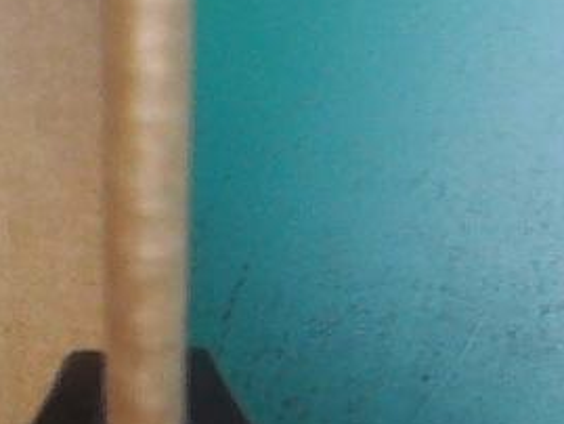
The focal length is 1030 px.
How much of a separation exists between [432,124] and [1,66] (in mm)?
267

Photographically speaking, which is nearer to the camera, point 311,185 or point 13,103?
point 13,103

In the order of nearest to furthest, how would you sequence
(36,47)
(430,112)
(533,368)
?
(36,47) → (533,368) → (430,112)

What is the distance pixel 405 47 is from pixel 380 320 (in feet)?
0.37

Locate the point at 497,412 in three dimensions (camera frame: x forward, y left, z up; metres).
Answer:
(0.378, -0.073, -0.068)

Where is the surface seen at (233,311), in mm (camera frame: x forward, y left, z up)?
(415, 19, -40)

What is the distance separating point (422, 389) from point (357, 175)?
0.281ft

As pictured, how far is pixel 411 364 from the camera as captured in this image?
390 mm

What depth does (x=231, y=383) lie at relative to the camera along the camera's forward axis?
1.336 feet

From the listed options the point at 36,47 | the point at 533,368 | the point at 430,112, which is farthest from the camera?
the point at 430,112

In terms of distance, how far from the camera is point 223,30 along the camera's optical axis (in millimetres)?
455

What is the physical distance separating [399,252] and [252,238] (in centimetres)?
5.9

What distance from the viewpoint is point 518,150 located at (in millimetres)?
403

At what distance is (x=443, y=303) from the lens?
0.39 m

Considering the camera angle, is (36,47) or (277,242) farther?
(277,242)

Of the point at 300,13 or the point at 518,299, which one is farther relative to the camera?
the point at 300,13

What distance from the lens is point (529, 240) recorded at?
0.39 metres

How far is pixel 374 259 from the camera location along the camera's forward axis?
40.6 cm

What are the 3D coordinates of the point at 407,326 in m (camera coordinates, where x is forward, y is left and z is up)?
(0.395, -0.045, -0.042)

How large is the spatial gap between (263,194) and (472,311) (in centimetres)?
9.3

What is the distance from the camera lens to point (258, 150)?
0.43 metres

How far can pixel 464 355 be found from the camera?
38.6cm

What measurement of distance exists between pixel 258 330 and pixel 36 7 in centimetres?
25.7
